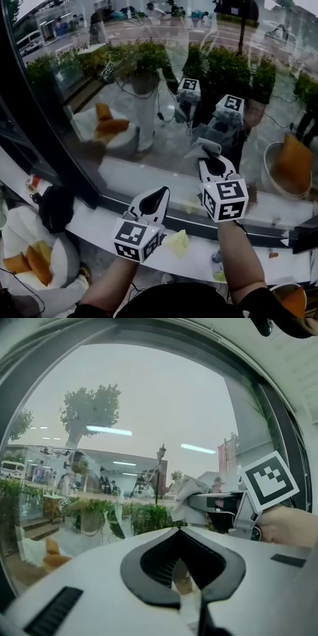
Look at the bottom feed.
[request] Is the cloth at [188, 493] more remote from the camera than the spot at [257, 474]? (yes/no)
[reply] Yes
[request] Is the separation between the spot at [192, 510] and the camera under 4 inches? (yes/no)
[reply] No
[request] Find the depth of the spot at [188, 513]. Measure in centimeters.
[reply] 19.5 centimeters
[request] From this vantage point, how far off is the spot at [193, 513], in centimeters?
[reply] 19.3 centimeters
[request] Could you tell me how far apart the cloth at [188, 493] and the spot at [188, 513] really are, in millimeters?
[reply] 43 millimeters
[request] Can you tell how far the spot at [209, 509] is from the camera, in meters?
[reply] 0.160 meters
